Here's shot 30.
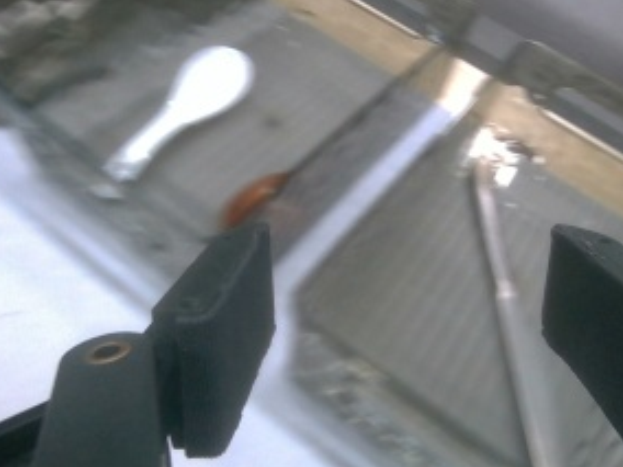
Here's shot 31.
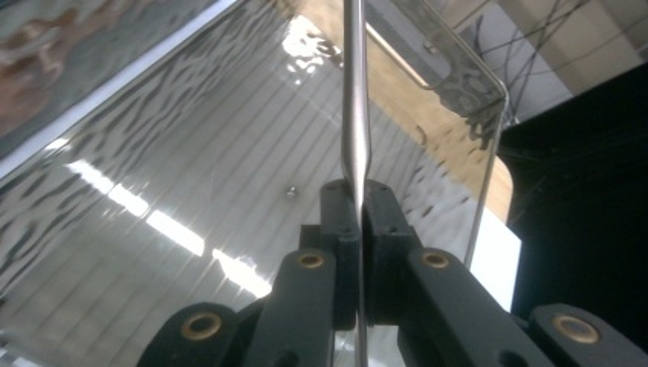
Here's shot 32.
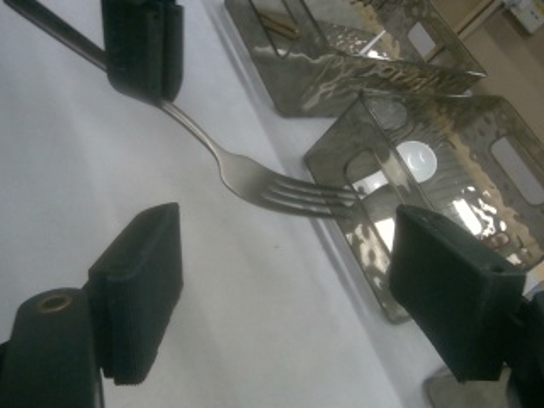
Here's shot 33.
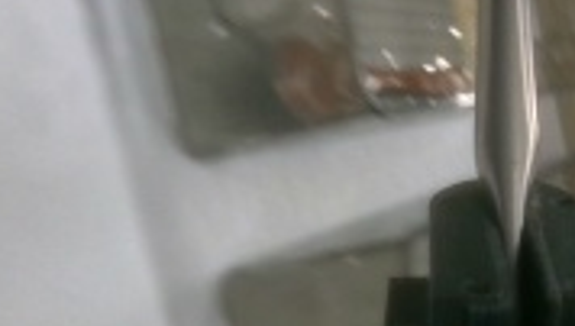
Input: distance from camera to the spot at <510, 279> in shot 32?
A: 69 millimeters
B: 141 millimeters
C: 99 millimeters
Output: A
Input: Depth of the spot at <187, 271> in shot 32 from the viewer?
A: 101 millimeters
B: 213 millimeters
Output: B
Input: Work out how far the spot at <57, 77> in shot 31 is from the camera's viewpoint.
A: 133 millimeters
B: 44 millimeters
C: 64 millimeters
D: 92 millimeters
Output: A
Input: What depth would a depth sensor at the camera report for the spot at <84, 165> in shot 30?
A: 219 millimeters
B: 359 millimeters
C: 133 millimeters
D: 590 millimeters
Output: A
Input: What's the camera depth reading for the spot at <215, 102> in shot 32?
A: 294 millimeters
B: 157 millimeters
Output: A
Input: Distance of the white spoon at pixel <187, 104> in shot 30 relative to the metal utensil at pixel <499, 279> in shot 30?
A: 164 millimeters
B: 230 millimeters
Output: B
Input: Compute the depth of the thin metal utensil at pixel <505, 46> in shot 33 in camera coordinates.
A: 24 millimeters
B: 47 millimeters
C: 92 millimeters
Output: C
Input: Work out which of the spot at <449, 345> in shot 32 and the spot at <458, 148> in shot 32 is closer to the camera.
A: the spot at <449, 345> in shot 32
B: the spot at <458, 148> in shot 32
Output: A
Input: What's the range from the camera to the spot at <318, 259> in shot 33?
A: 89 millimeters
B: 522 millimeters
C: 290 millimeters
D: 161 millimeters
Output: C
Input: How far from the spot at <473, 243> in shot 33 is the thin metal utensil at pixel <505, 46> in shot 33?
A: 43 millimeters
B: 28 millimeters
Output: B
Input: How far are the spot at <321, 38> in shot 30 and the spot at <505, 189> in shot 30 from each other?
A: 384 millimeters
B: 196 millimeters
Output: B
